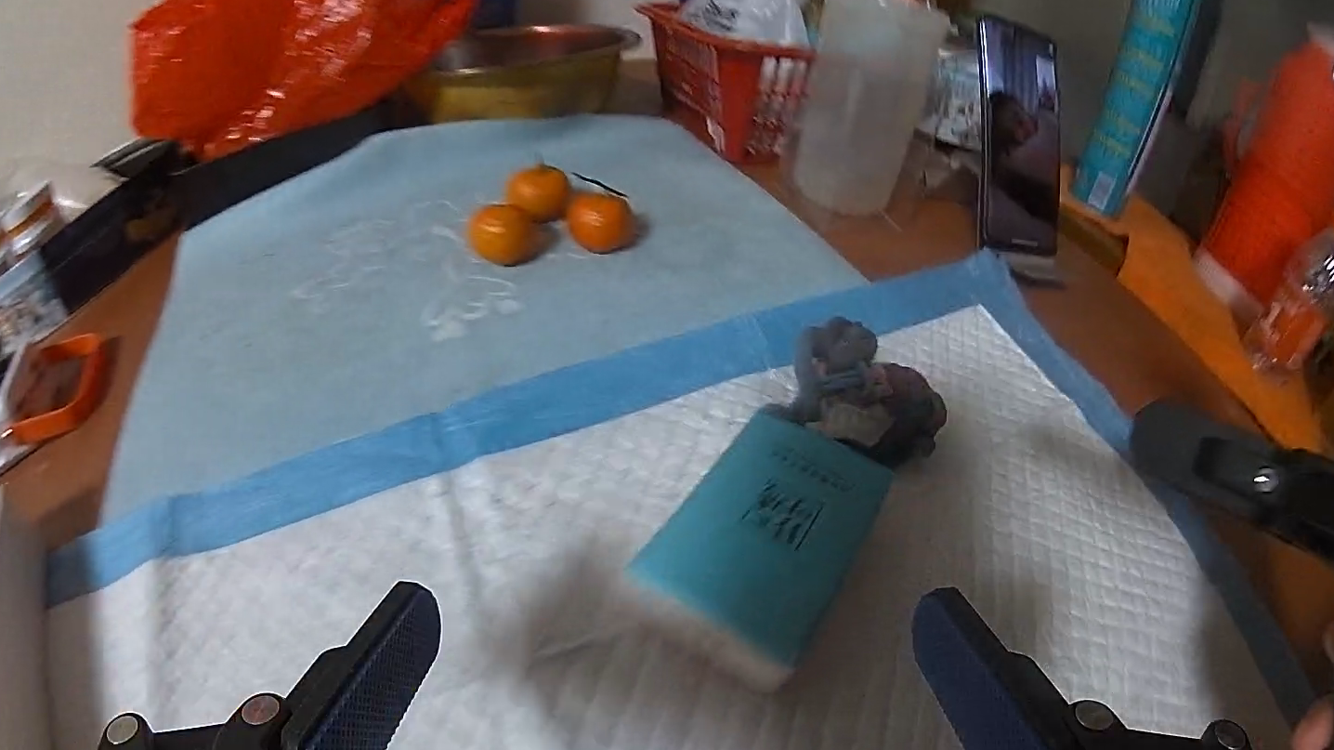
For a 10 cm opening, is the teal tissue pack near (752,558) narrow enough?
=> Yep
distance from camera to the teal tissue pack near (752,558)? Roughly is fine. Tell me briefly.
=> 14 cm, roughly.
